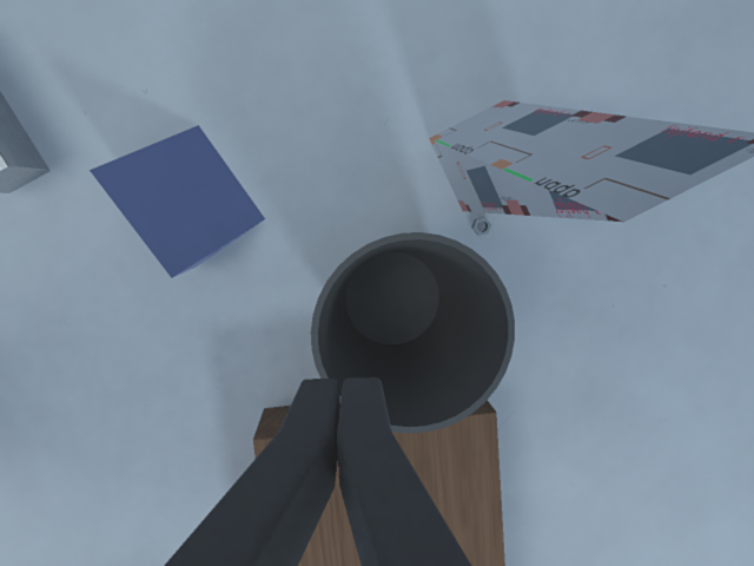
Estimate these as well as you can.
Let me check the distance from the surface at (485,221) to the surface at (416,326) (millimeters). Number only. 75
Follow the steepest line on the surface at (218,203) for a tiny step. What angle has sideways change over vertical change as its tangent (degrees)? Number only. 46
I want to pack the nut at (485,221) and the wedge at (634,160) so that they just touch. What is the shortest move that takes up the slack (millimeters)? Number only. 7
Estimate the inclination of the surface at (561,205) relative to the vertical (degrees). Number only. 0
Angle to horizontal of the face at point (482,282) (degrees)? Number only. 82
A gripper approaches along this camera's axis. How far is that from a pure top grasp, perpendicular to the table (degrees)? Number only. 9
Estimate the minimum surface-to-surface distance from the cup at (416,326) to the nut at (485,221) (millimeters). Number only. 31
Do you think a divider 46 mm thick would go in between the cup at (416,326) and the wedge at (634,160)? No
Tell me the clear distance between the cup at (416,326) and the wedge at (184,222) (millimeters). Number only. 56
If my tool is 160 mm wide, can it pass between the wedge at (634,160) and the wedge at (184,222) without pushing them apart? No
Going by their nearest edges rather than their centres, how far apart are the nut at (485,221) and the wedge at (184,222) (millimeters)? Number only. 122
